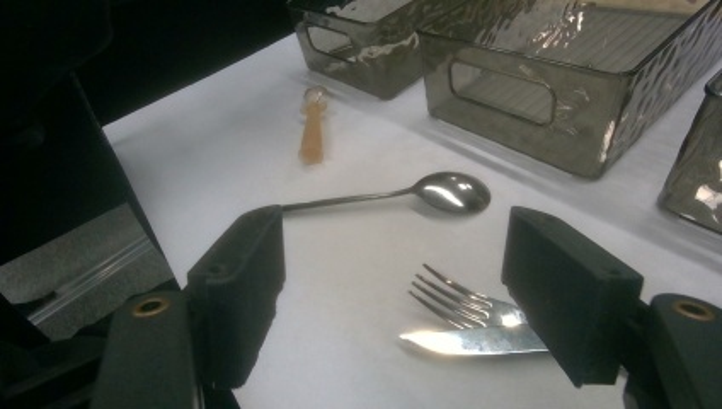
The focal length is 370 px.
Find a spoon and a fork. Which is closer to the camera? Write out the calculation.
Spoon: at (455, 191), depth ≈ 25.5 cm
Fork: at (467, 309), depth ≈ 19.9 cm
Compare the depths: 19.9 < 25.5
Answer: fork
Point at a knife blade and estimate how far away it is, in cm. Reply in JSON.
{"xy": [489, 339], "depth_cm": 18.2}
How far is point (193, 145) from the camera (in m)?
0.386
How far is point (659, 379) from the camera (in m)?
0.056
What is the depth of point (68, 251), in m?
1.291
